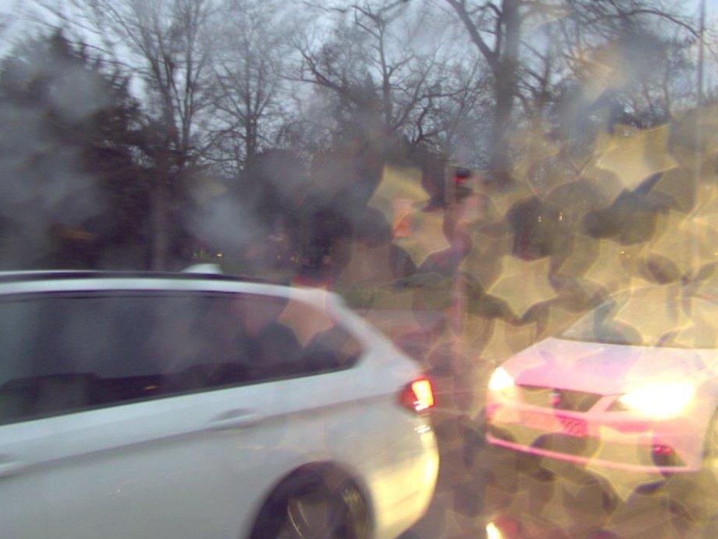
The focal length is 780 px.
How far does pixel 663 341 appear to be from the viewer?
651 cm

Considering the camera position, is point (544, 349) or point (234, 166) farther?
point (234, 166)

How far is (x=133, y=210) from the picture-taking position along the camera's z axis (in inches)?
1084

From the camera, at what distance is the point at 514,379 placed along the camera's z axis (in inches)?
256

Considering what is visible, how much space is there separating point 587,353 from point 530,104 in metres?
12.8

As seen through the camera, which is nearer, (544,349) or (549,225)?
(544,349)

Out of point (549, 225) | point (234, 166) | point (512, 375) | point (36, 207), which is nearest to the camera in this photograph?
point (512, 375)

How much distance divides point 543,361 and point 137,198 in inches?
947

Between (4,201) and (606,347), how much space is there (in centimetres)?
2354

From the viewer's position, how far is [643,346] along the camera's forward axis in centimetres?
644

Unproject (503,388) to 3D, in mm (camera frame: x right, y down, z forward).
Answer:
(1151, 932, 6586)

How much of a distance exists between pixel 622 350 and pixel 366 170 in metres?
45.0

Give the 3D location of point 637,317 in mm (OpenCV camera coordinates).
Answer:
(2708, 454, 8172)

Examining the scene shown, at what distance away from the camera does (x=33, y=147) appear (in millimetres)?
28436

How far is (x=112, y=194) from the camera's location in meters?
24.4

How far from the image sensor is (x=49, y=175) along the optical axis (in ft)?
89.8

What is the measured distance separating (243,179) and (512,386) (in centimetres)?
4296

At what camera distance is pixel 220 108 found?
19730 mm

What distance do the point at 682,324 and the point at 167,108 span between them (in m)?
15.1

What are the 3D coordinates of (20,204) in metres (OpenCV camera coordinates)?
(-11.75, -2.17, 25.68)

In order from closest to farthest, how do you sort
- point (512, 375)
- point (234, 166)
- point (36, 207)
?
1. point (512, 375)
2. point (36, 207)
3. point (234, 166)

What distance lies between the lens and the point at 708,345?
6310 millimetres

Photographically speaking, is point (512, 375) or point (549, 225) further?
point (549, 225)
